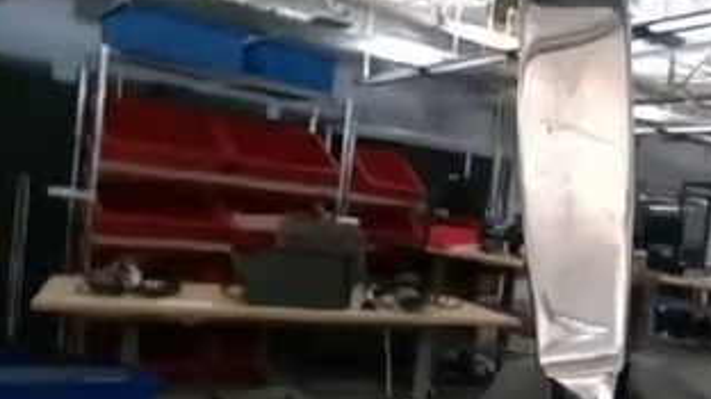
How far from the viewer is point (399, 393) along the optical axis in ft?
11.020

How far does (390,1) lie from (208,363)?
295.3cm

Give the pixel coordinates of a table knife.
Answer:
(570, 140)

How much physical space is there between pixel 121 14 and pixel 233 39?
491 millimetres

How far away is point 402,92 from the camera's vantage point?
18.013 feet

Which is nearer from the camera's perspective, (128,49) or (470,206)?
(128,49)

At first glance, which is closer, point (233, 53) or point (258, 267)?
point (258, 267)

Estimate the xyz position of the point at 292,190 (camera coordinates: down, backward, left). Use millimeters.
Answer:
(-38, -3787, 287)

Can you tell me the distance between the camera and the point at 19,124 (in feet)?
13.662

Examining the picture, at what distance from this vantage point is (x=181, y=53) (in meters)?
3.643

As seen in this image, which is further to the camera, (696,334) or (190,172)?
(696,334)

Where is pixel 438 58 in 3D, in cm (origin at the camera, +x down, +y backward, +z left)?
(-104.3, -551.1, -63.7)

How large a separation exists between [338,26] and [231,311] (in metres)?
3.071

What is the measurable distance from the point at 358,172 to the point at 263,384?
166.2cm

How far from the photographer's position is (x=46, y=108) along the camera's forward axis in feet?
13.833

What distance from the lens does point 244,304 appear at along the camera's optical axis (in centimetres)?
290.7

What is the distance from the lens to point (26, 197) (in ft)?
13.450

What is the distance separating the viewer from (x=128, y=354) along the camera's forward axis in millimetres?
3044
